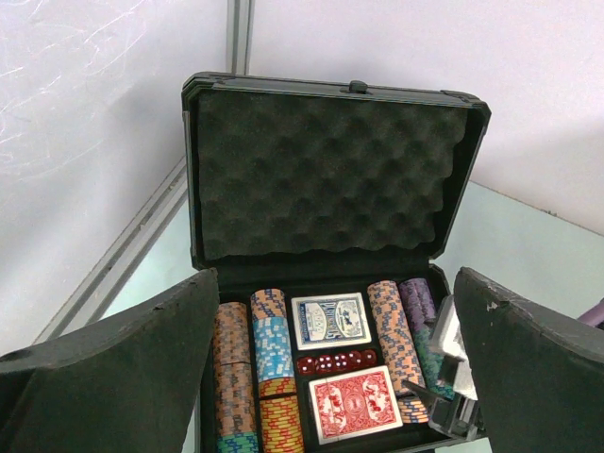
> Could you estimate how far the point at [204, 178] is from the camera, in m?
Roughly 0.420 m
> Along the camera's depth axis, how much farther is the point at [192, 343] than the point at [572, 374], in m?
Roughly 0.056 m
> As seen in the photo, which lies farther from the camera: the point at [439, 150] or the point at [511, 109]?
The point at [511, 109]
> is the camera less than 0.21 m away from the point at [108, 84]
True or false?
False
> How far is the point at [204, 178] to the point at [314, 73], in m?
Roughly 0.359 m
